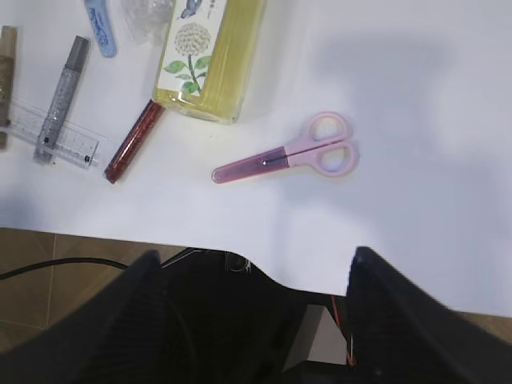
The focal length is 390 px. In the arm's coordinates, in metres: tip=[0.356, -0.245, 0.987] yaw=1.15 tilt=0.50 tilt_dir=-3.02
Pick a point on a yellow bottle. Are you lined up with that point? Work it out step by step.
Yellow bottle: pixel (208, 56)
Spot straight below the gripper: (317, 207)
Offset right in the image ≈ -0.076 m
Offset up in the image ≈ 0.115 m
Image right, in the arm's axes = (cos(yaw), sin(yaw)) = (cos(1.15), sin(1.15)) = (0.408, 0.913)
Image up, in the arm's axes = (-sin(yaw), cos(yaw)) = (-0.913, 0.408)
Move = offset right × image right + offset up × image up = -0.076 × (0.408, 0.913) + 0.115 × (-0.913, 0.408) = (-0.136, -0.022) m
Goal = tip + move = (0.356, -0.245) + (-0.136, -0.022) = (0.220, -0.267) m
Distance to move = √((-0.136)² + (-0.022)²) = 0.138 m
Lined up (within 0.02 m)? 0.138 ≥ 0.02, so no
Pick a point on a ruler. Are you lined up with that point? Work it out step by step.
Ruler: pixel (55, 132)
Spot straight below the gripper: (317, 207)
Offset right in the image ≈ -0.255 m
Offset up in the image ≈ 0.069 m
Image right, in the arm's axes = (cos(yaw), sin(yaw)) = (cos(1.15), sin(1.15)) = (0.408, 0.913)
Image up, in the arm's axes = (-sin(yaw), cos(yaw)) = (-0.913, 0.408)
Move = offset right × image right + offset up × image up = -0.255 × (0.408, 0.913) + 0.069 × (-0.913, 0.408) = (-0.167, -0.205) m
Goal = tip + move = (0.356, -0.245) + (-0.167, -0.205) = (0.189, -0.450) m
Distance to move = √((-0.167)² + (-0.205)²) = 0.264 m
Lined up (within 0.02 m)? 0.264 ≥ 0.02, so no
